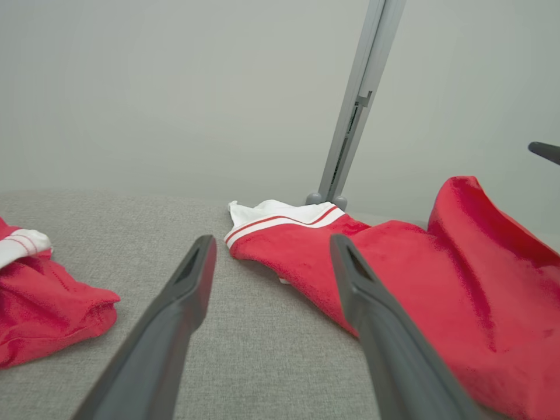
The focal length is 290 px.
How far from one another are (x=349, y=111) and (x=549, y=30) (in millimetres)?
487

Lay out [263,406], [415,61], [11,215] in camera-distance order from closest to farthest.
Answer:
[263,406], [11,215], [415,61]

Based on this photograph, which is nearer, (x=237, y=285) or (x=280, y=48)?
(x=237, y=285)

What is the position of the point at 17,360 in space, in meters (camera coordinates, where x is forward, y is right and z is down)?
(0.156, -0.154, 0.088)

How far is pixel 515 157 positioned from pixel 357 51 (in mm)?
545

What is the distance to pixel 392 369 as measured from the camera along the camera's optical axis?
60mm

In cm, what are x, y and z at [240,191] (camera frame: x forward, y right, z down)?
(72.6, -10.0, -4.6)

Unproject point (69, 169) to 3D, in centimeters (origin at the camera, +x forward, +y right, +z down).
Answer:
(64.7, -48.3, -9.3)

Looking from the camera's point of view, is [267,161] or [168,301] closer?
[168,301]

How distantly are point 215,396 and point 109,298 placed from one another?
90 mm

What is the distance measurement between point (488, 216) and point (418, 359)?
14.88 inches

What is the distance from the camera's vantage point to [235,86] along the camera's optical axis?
2.007ft

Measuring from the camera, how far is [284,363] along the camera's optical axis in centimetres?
18.6

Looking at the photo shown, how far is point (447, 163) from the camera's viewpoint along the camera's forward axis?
0.755 meters

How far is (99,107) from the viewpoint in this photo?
0.595 meters

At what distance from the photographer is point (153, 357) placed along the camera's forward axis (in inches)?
2.45

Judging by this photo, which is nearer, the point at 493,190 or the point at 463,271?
the point at 463,271

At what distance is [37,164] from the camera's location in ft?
2.079

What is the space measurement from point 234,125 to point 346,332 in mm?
540

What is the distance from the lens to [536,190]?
831 mm

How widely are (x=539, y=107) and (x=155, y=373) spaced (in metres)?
0.990

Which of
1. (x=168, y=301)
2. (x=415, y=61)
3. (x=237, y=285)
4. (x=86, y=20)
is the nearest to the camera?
(x=168, y=301)

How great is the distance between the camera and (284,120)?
0.657 metres
